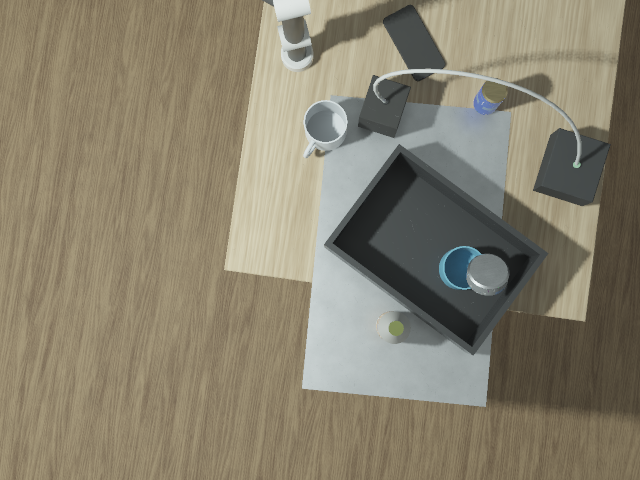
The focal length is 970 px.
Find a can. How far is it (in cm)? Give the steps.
Pixel: (489, 97)
Endpoints: (479, 90), (499, 103)
Size in the image = √((499 − 479)² + (103 − 90)²) = 24 px
True size ≈ 4.9 cm
Depth = focal length × true size / size in the image = 970 × 4.9 / 24 = 198.0 cm
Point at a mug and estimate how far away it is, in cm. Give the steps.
Pixel: (324, 126)
Endpoints: (324, 150), (326, 100)
Size in the image = √((326 − 324)² + (150 − 100)²) = 50 px
True size ≈ 10.6 cm
Depth = focal length × true size / size in the image = 970 × 10.6 / 50 = 205.6 cm
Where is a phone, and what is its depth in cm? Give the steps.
Pixel: (413, 41)
Endpoints: (396, 11), (428, 68)
Size in the image = √((428 − 396)² + (68 − 11)²) = 65 px
True size ≈ 14.6 cm
Depth = focal length × true size / size in the image = 970 × 14.6 / 65 = 217.9 cm
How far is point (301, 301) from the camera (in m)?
2.88
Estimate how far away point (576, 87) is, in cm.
213.7
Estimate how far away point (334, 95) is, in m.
2.14
